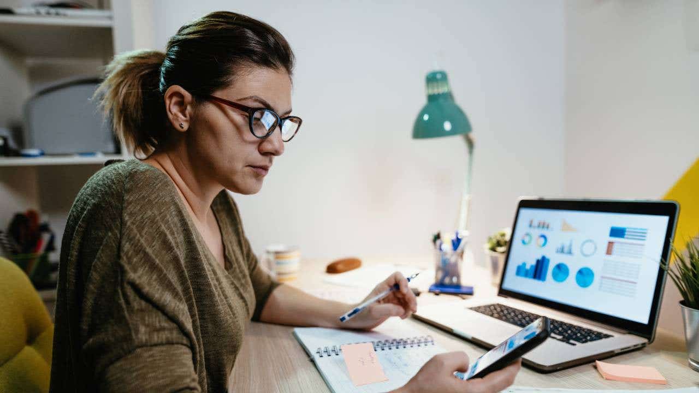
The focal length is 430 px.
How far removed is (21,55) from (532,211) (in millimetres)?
1823

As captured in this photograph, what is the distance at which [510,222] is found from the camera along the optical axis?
1.96m

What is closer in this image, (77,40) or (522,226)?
(522,226)

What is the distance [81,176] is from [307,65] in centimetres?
98

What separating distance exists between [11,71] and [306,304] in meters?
1.36

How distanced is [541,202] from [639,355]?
442 mm

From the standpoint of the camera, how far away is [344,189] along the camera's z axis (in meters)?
1.82

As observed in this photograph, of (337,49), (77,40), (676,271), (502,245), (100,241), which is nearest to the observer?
(100,241)

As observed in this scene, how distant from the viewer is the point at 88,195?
65 centimetres

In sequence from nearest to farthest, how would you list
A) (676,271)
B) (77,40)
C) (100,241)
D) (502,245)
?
(100,241), (676,271), (502,245), (77,40)

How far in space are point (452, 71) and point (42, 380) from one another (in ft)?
5.62

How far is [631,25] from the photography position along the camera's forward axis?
1519 mm

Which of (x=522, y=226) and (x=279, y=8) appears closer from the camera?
(x=522, y=226)

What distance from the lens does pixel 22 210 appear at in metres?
1.52

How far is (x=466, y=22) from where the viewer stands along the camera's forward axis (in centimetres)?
185

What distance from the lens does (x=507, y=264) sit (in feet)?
3.73

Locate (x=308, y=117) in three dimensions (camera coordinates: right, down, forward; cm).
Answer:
(-17, -33, 177)

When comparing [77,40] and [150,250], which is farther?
[77,40]

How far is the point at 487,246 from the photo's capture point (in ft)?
4.21

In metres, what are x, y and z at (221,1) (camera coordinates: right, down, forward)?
(-0.50, -0.76, 1.68)

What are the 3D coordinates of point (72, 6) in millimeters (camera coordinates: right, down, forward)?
(-890, -609, 1379)

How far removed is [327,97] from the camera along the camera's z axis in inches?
70.0

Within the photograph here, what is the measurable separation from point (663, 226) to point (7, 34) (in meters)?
1.89
